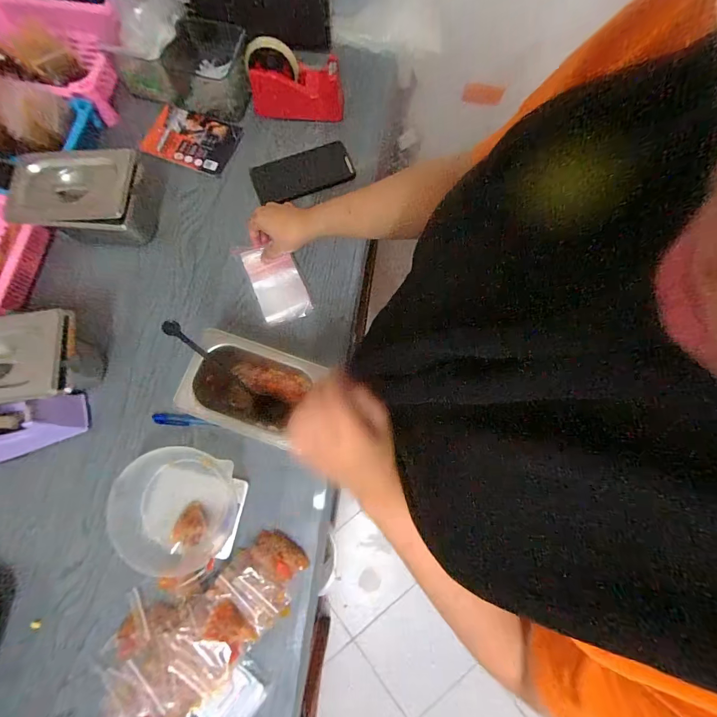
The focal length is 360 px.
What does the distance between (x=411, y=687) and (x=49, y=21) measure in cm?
192.6

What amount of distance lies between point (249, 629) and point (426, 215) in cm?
55.6

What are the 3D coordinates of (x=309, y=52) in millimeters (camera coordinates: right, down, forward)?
(-89, -564, 656)

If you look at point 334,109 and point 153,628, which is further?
point 334,109

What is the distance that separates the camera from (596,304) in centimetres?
26.4

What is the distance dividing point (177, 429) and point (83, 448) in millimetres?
138

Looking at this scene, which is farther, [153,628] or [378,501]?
[153,628]

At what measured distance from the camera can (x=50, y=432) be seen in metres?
0.50

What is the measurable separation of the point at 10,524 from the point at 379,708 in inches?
48.44

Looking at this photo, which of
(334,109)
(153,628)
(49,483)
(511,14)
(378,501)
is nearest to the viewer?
(378,501)

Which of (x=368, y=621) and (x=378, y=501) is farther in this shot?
(x=368, y=621)

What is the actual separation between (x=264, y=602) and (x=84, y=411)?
37.0cm

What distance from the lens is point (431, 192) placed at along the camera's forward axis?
41.4cm

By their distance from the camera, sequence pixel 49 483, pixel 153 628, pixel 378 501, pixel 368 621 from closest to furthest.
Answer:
pixel 378 501 < pixel 153 628 < pixel 49 483 < pixel 368 621

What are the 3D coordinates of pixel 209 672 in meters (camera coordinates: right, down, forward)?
(-0.178, 0.375, 0.425)

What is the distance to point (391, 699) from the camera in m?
1.16

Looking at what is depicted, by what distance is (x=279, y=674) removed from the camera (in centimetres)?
47.1

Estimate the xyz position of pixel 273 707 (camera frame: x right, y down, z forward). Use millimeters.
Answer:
(-110, 450, 458)

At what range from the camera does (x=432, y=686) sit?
1.18m

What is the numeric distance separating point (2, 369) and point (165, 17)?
1.930 feet

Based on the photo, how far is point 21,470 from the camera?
19.78 inches

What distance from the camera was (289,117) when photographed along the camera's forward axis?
0.64 meters

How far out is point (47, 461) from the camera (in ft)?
1.68
